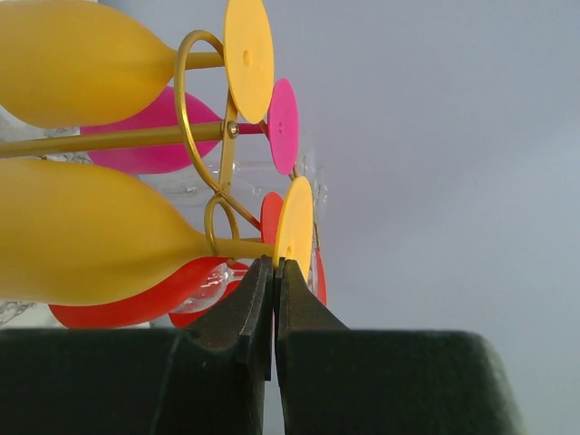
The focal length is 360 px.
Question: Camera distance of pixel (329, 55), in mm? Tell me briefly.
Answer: Around 513 mm.

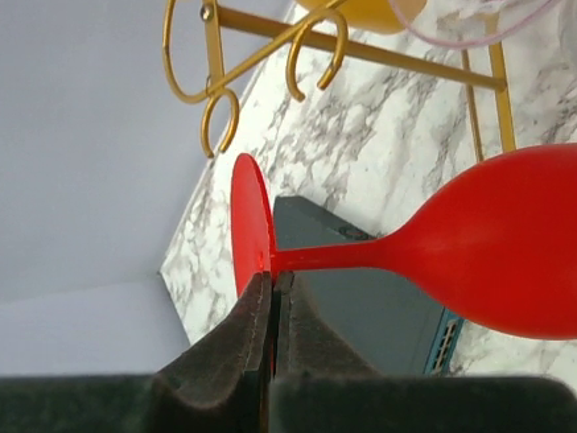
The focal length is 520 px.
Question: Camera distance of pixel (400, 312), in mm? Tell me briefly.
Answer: Around 552 mm.

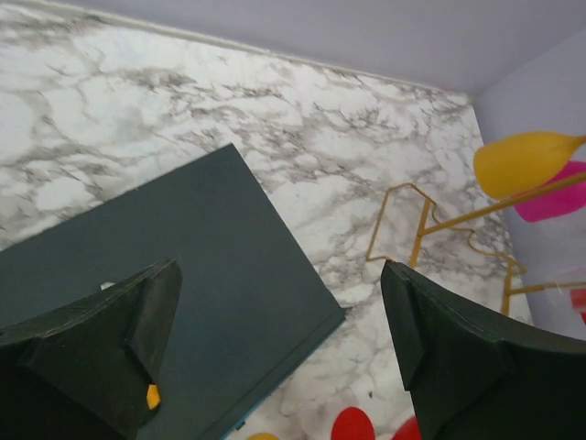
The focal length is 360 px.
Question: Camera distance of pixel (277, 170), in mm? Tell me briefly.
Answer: Around 562 mm.

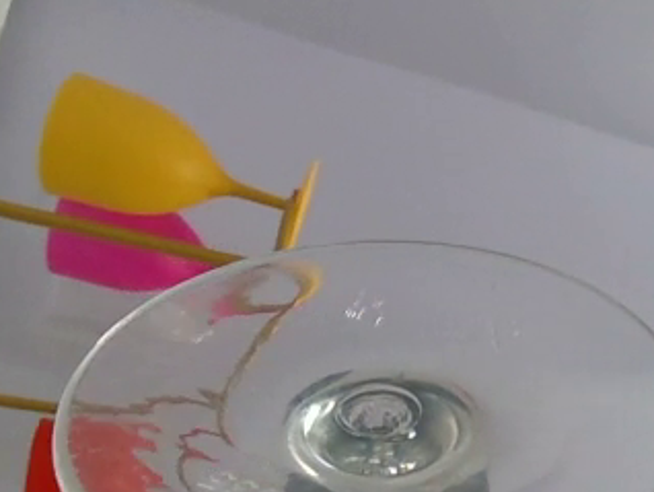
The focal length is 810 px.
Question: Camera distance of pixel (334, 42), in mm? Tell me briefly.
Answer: Around 965 mm.

